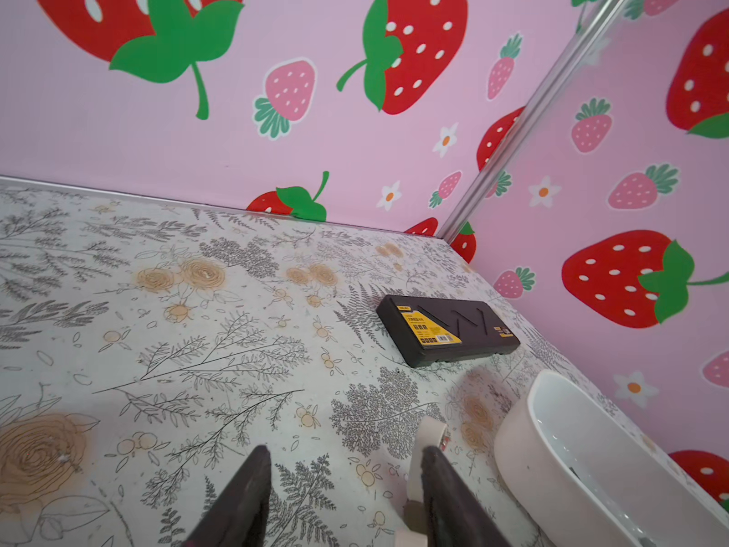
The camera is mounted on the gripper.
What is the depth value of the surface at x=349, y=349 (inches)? about 12.5in
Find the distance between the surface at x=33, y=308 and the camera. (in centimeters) about 19.0cm
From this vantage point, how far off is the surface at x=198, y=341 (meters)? about 0.234m
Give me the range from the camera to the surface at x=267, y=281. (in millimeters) about 328mm
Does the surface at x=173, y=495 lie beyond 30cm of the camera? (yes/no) no
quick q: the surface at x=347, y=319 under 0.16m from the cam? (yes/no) no
